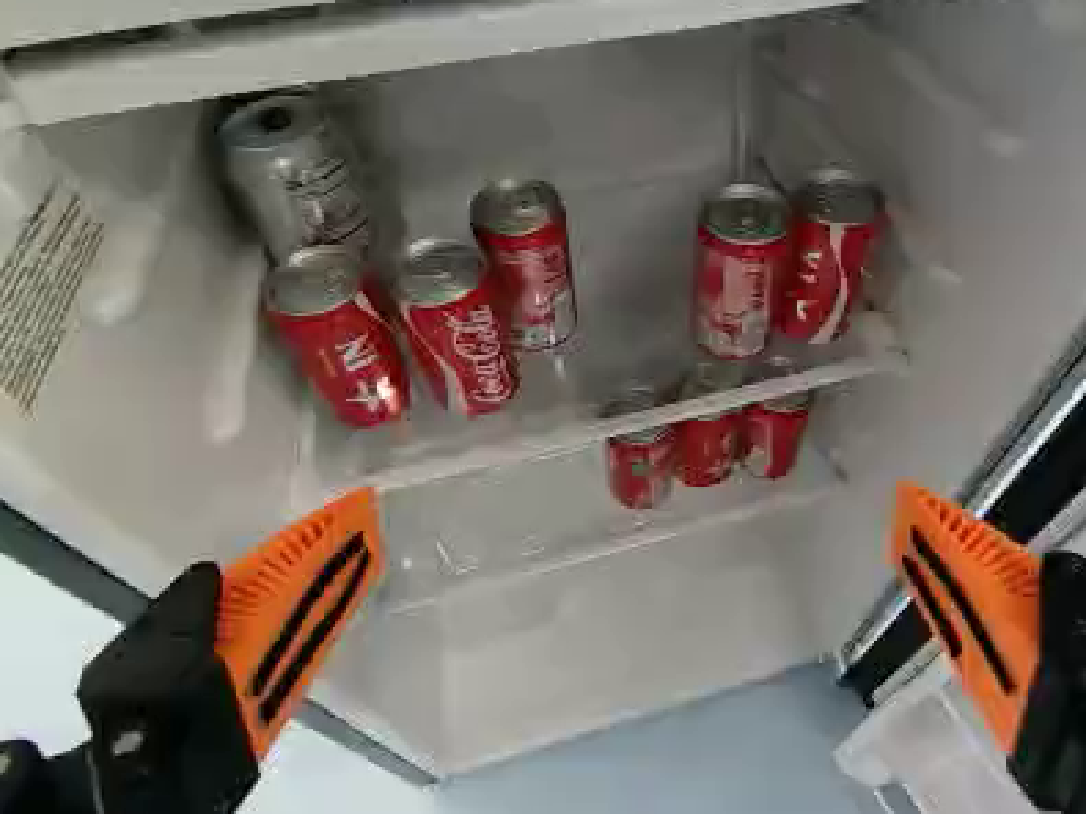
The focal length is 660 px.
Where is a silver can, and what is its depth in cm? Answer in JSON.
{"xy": [284, 141], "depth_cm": 33.5}
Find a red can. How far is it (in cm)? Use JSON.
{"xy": [345, 345], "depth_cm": 35.4}
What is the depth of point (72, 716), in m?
0.665
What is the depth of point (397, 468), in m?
0.394
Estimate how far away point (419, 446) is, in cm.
41.0
